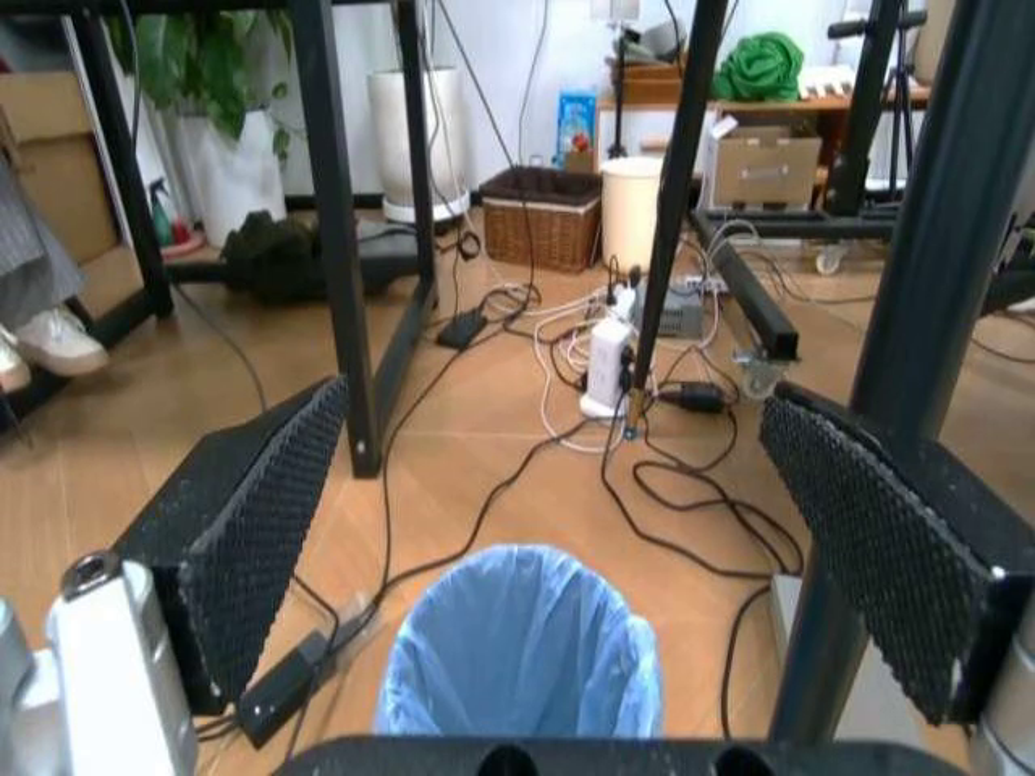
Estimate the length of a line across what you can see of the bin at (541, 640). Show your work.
Actual size: about 23.0 cm
Edges: (394, 638), (655, 642)
Size in the image = sqrt((655 - 394)^2 + (642 - 638)^2) = 261 px
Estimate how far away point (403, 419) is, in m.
1.208
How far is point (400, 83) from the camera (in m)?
2.023
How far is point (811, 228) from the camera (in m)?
1.734
